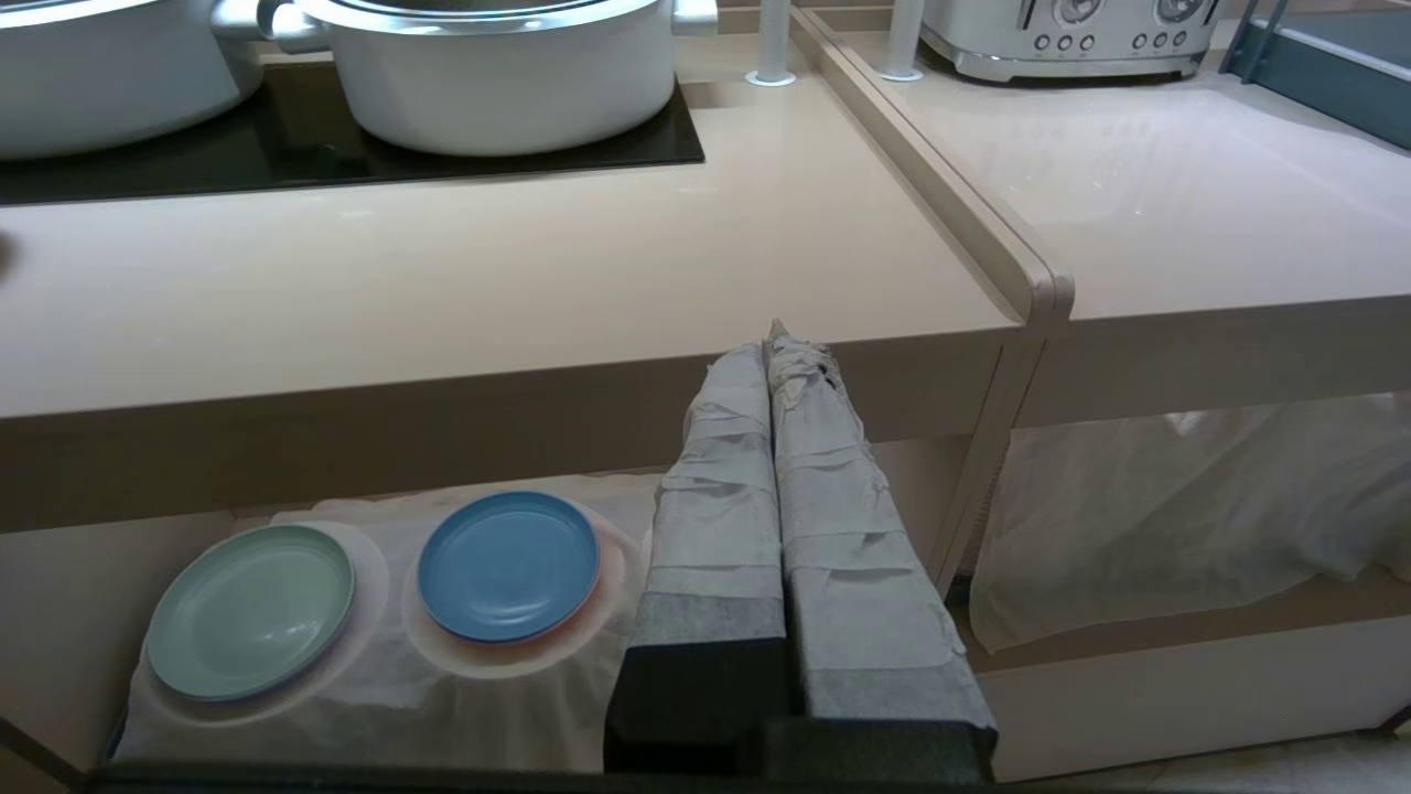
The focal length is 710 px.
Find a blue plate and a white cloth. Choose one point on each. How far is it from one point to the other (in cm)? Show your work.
Blue plate: at (507, 569), depth: about 77.4 cm
White cloth: at (1173, 514), depth: about 77.6 cm
Difference across the image: about 73.9 cm
Depth difference = 77.6 - 77.4 = 0.2 cm
Straight-line distance = sqrt(difference across the image^2 + depth difference^2) = sqrt(73.9^2 + 0.2^2) = 73.9 cm
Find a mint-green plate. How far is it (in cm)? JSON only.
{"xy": [251, 610], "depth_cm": 74.1}
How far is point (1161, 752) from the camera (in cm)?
101.9
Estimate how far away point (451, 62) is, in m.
0.542
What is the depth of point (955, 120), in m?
0.693
